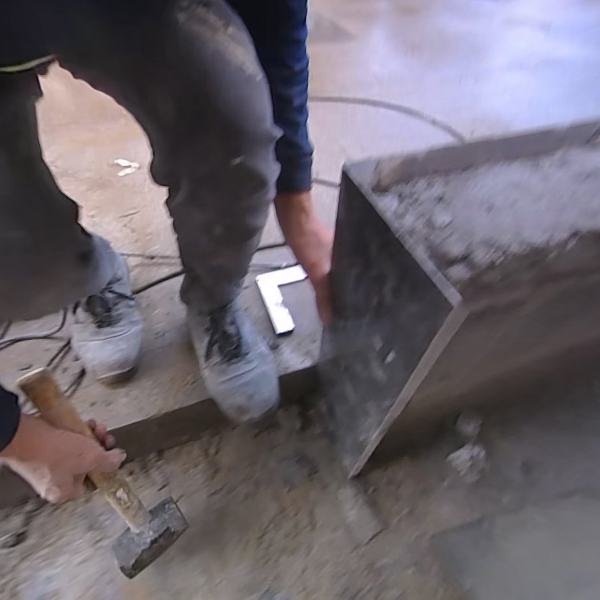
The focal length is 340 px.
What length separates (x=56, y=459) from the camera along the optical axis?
1.274 feet

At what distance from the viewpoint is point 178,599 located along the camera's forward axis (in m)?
0.540

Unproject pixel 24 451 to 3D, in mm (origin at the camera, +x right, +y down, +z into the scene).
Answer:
(-299, 164, 370)

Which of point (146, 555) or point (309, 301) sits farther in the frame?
point (309, 301)

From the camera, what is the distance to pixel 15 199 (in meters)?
0.247

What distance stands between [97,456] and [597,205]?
1.971ft

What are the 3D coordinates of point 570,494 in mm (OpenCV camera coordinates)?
(523, 376, 658)

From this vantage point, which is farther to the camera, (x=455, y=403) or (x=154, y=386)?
(x=455, y=403)

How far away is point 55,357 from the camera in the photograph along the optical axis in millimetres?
635

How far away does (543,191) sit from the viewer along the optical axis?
317 mm

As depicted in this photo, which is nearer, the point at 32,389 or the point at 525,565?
the point at 32,389

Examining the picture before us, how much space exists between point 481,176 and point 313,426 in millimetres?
557

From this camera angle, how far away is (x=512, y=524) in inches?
24.04

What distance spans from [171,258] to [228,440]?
427 millimetres

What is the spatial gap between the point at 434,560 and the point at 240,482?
0.354 m

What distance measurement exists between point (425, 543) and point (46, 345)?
0.780 m

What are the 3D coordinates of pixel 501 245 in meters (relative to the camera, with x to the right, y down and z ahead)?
(0.162, -0.044, 0.274)

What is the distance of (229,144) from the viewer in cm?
24.8

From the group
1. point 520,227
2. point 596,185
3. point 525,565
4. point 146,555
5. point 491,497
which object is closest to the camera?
point 520,227

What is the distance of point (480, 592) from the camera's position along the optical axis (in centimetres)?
52.0

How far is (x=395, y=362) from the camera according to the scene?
31.9cm

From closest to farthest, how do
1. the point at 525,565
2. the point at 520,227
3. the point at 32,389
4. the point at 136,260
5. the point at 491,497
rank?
1. the point at 520,227
2. the point at 32,389
3. the point at 525,565
4. the point at 491,497
5. the point at 136,260

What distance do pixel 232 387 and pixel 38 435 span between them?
24.2 centimetres
